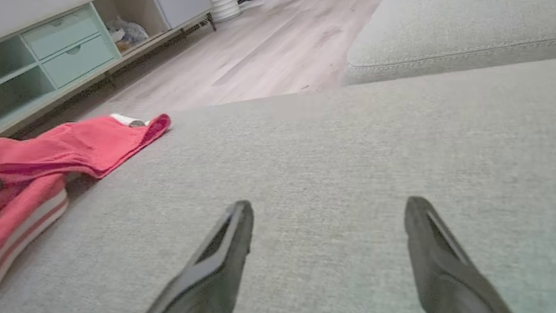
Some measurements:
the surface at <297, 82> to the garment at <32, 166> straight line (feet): 4.2
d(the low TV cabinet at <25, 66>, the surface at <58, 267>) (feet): 6.8
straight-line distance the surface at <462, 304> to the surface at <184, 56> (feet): 8.9
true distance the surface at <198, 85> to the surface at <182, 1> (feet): 3.6
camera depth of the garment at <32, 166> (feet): 1.0
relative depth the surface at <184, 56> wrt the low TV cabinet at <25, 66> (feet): 2.2
